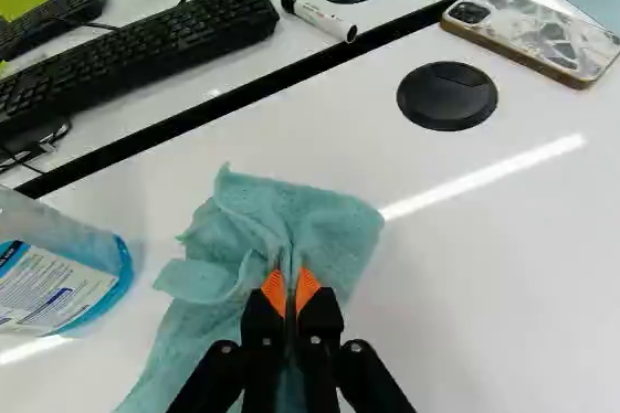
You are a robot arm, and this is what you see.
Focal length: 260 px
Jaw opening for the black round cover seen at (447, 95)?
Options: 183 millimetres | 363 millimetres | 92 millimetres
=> 92 millimetres
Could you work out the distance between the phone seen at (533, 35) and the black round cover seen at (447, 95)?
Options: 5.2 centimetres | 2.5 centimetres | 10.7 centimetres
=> 10.7 centimetres
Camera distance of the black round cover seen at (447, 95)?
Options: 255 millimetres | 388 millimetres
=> 255 millimetres
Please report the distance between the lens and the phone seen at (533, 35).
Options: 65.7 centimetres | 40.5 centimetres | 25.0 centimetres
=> 25.0 centimetres
